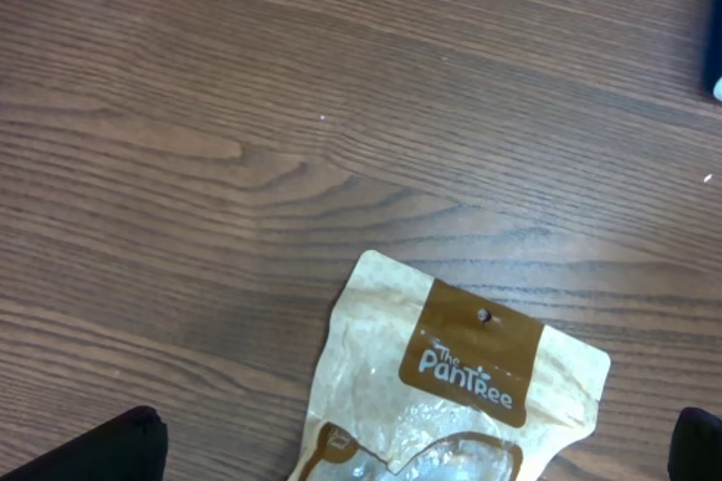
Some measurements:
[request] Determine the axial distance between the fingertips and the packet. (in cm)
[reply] about 13.9 centimeters
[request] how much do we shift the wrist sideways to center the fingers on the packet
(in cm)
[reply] right 2.6 centimeters
